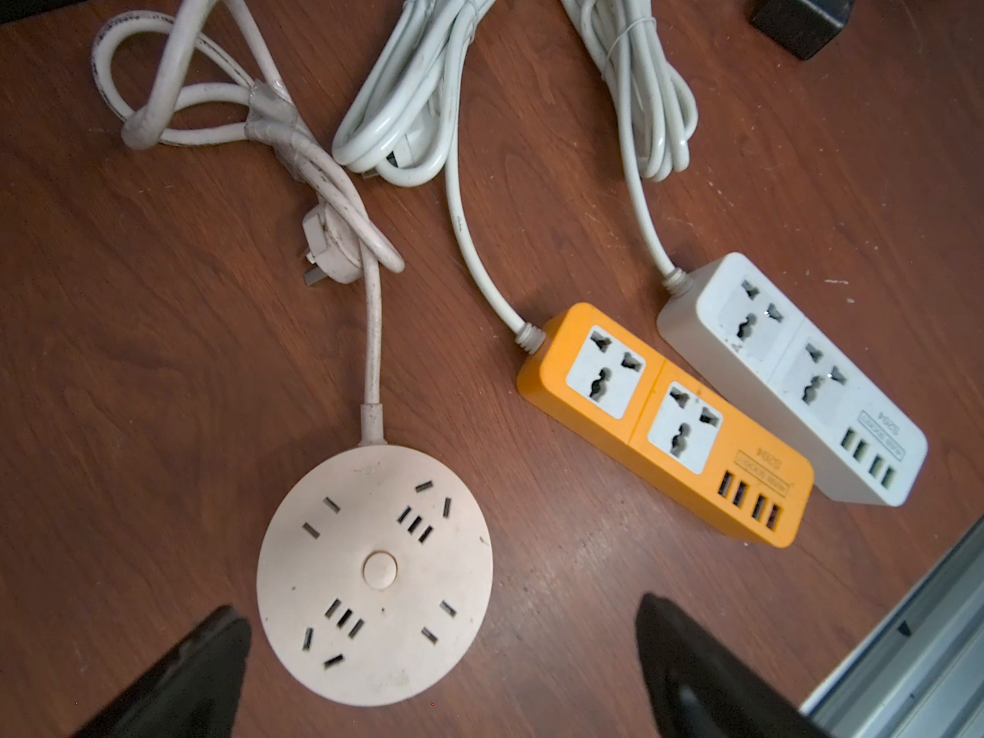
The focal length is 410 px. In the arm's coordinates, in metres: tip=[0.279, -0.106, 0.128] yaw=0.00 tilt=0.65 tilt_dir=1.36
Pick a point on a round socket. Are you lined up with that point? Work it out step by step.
Round socket: pixel (374, 575)
Going straight down, the gripper lands at: (417, 534)
Offset right in the picture ≈ -0.018 m
Offset up in the picture ≈ -0.015 m
Picture right, in the arm's axes = (cos(yaw), sin(yaw)) = (cos(0.00), sin(0.00)) = (1.000, 0.000)
Picture up, in the arm's axes = (-sin(yaw), cos(yaw)) = (0.000, 1.000)
Move = offset right × picture right + offset up × picture up = -0.018 × (1.000, 0.000) + (-0.015) × (0.000, 1.000) = (-0.018, -0.015) m
Target = tip + move = (0.279, -0.106) + (-0.018, -0.015) = (0.261, -0.121) m
Length of the move = √((-0.018)² + (-0.015)²) = 0.023 m
Lined up (within 0.02 m)? 0.023 ≥ 0.02, so no
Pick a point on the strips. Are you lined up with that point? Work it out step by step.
Strips: pixel (664, 422)
Going straight down, the gripper lands at: (417, 534)
Offset right in the picture ≈ 0.123 m
Offset up in the picture ≈ 0.047 m
Picture right, in the arm's axes = (cos(yaw), sin(yaw)) = (cos(0.00), sin(0.00)) = (1.000, 0.000)
Picture up, in the arm's axes = (-sin(yaw), cos(yaw)) = (0.000, 1.000)
Move = offset right × picture right + offset up × picture up = 0.123 × (1.000, 0.000) + 0.047 × (0.000, 1.000) = (0.123, 0.047) m
Target = tip + move = (0.279, -0.106) + (0.123, 0.047) = (0.402, -0.059) m
Length of the move = √(0.123² + 0.047²) = 0.132 m
Lined up (within 0.02 m)? 0.132 ≥ 0.02, so no
